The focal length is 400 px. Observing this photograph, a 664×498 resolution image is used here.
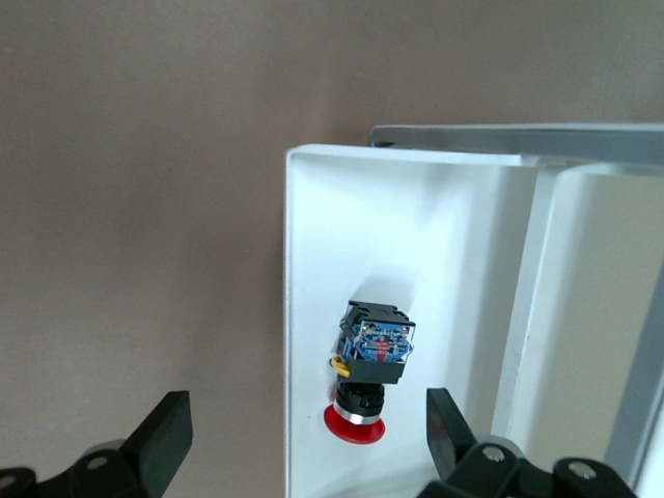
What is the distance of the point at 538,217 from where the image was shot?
0.179m

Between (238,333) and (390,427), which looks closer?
(390,427)

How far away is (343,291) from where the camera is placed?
24.0cm

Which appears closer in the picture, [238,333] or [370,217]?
[370,217]

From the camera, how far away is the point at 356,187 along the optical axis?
0.223 m

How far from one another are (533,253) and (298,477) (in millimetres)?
214

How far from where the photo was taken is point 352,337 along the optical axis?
8.97 inches

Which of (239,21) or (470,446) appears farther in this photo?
(239,21)

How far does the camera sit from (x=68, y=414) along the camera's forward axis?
0.372m

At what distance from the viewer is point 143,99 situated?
310mm

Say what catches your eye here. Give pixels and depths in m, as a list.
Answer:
- drawer (312, 312): 0.237 m

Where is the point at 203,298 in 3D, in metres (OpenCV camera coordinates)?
(-0.121, 0.044, 0.371)

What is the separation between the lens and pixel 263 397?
0.420 metres

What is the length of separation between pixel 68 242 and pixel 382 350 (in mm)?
271

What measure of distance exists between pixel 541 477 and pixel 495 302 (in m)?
0.180

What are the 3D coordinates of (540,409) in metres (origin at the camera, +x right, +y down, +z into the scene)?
(0.111, 0.086, 0.215)

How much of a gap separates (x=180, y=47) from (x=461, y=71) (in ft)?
0.801

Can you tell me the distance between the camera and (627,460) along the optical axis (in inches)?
5.97
